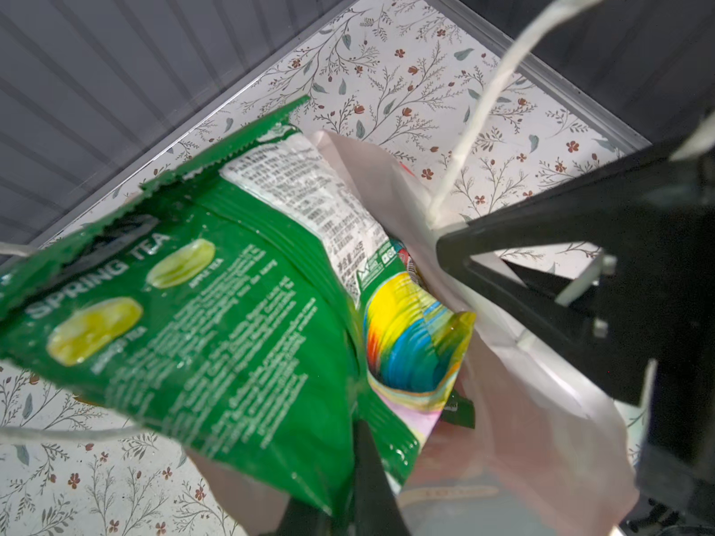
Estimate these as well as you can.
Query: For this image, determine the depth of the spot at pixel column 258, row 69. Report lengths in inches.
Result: 20.6 inches
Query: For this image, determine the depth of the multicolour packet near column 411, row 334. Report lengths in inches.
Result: 5.0 inches
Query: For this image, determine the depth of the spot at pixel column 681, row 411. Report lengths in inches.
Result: 3.2 inches
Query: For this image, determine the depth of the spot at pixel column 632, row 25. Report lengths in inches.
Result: 16.0 inches
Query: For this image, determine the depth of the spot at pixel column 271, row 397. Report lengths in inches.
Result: 2.9 inches
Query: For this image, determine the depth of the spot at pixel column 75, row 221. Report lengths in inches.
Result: 18.5 inches
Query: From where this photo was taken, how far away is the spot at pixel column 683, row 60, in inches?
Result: 15.5 inches
